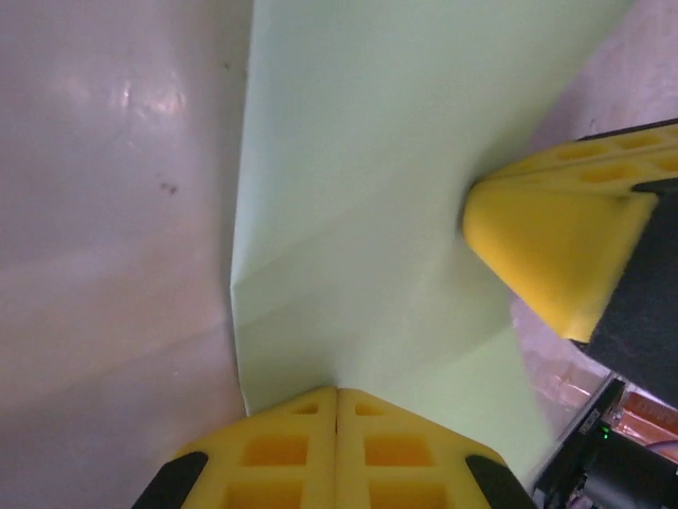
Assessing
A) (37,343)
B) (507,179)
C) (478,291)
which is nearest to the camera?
(37,343)

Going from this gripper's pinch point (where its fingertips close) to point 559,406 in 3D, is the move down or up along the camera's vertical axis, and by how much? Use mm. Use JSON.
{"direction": "down", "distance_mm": 66}

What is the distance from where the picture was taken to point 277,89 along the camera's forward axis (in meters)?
0.06

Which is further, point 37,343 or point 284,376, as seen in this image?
point 284,376

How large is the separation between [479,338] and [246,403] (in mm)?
94

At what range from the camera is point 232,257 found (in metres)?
0.07

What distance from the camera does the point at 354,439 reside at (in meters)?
0.07

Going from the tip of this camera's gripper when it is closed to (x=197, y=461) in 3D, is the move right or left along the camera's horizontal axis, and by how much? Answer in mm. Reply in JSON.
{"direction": "left", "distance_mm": 21}

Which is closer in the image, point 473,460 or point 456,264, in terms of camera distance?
point 473,460

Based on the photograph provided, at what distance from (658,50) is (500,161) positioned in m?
0.13

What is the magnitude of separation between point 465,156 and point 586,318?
45 mm

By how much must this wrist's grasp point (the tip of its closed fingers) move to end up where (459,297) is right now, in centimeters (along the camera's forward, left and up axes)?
(2.8, -3.6, 2.3)

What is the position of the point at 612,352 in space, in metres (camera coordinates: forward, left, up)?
(0.085, -0.058, -0.019)

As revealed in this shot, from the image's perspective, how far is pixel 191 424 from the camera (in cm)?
7.0

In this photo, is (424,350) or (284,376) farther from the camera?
(424,350)

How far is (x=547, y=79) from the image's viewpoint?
0.12 meters

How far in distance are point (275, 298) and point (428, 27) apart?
58 mm

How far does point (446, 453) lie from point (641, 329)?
0.159 ft

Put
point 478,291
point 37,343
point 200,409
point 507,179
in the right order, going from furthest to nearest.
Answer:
point 478,291, point 507,179, point 200,409, point 37,343

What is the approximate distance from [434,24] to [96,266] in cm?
7.2

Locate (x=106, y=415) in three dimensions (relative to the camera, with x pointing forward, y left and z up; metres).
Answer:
(0.059, 0.032, -0.022)

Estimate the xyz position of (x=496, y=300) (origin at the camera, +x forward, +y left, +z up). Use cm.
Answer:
(14.2, -5.6, -1.5)

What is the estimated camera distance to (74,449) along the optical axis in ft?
0.19

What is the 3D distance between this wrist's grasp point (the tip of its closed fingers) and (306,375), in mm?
14

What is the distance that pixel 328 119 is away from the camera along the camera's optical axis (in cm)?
6.8

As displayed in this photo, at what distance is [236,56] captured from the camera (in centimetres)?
5.5

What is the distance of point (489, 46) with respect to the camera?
0.09 metres
